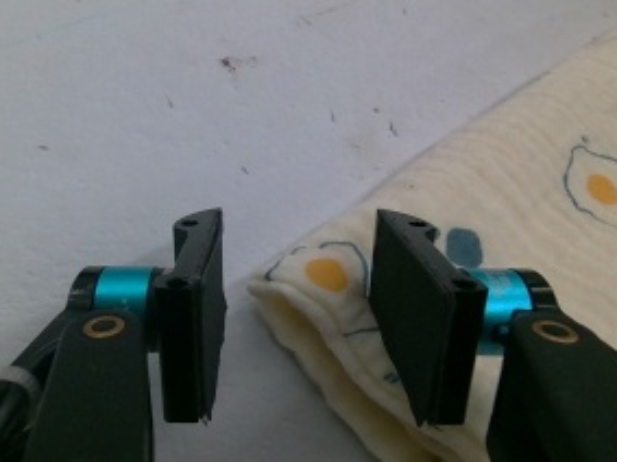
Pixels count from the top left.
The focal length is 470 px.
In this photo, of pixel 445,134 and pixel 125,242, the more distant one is pixel 445,134.
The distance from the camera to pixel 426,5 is 8.1in.
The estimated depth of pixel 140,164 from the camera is 5.0in.
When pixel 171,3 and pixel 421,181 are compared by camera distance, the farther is pixel 171,3.
